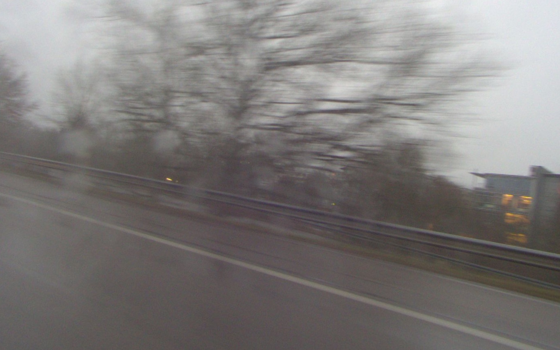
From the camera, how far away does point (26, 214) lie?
8.09 meters

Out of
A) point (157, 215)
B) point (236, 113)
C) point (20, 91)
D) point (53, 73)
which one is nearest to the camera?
point (157, 215)

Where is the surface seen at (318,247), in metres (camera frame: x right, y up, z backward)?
(0.86, -1.59, -9.18)

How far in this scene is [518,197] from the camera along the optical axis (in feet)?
249

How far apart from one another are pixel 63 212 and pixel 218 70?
7.28 metres

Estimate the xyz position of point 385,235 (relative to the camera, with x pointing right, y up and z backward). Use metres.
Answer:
(2.43, -1.35, -9.26)

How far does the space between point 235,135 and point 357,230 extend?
24.6 feet

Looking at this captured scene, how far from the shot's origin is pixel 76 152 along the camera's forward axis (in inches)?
1028

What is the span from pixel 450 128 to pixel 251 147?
7.83m

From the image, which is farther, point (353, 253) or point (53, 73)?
point (53, 73)

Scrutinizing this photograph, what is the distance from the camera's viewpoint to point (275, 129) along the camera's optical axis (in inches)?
683

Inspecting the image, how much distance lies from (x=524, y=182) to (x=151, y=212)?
81.5 m

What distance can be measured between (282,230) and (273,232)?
1837mm

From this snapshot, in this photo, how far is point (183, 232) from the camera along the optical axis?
8.64 meters

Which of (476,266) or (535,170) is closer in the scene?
(476,266)

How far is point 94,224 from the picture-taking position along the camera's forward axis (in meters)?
8.08

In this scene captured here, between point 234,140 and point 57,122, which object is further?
point 57,122

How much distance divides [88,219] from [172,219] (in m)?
2.33

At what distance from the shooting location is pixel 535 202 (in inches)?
2866

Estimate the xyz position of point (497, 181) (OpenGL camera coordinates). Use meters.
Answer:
(43.01, -1.16, -79.61)

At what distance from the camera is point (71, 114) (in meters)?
26.2

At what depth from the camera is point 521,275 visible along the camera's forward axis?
2595cm

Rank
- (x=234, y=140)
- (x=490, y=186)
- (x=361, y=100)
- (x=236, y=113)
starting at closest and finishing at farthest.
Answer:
(x=361, y=100) < (x=236, y=113) < (x=234, y=140) < (x=490, y=186)
